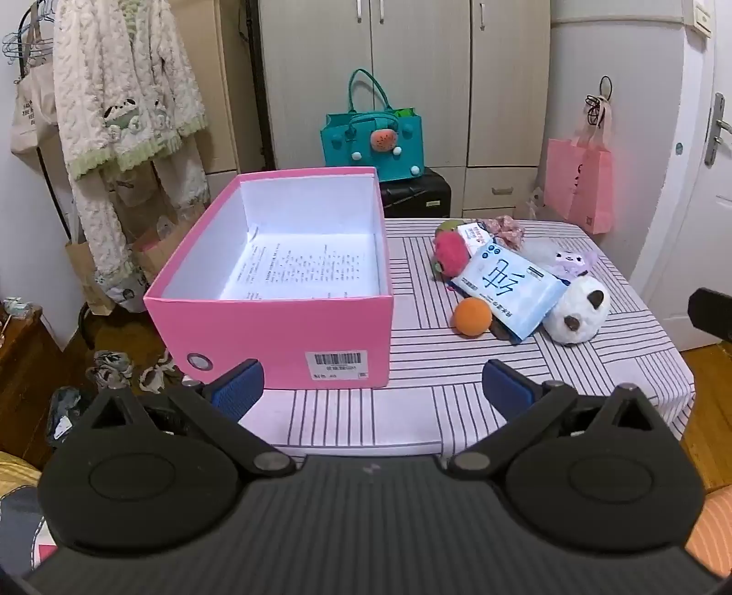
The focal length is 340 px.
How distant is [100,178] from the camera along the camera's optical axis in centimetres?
65.4

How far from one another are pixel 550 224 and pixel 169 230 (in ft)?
3.638

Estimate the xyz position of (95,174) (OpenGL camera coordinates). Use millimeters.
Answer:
(-689, 275, -624)

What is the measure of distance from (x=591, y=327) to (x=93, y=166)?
96.1cm

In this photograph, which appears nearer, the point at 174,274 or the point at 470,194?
the point at 174,274

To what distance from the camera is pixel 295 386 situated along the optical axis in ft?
0.956

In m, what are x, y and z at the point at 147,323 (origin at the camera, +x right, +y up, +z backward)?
(-0.957, -0.173, -1.246)

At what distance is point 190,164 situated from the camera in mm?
1048

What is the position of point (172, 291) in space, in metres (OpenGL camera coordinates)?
(-0.179, -0.007, -0.276)

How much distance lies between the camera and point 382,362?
27.6cm

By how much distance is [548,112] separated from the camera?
1.080m

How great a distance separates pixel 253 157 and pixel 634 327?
1329mm

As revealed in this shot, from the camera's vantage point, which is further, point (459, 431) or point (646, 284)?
point (646, 284)

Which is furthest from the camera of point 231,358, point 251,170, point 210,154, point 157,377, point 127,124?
point 251,170

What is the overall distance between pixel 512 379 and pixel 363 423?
0.640 feet

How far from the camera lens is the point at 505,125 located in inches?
43.22

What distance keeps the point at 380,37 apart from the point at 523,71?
1.747ft

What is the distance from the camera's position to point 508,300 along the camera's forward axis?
0.341 m

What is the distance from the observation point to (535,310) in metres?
0.318

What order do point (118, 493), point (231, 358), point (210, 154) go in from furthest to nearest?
point (210, 154)
point (231, 358)
point (118, 493)

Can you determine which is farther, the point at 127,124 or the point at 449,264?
the point at 127,124

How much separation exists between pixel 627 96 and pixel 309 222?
0.941 metres

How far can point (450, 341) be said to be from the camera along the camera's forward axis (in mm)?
339
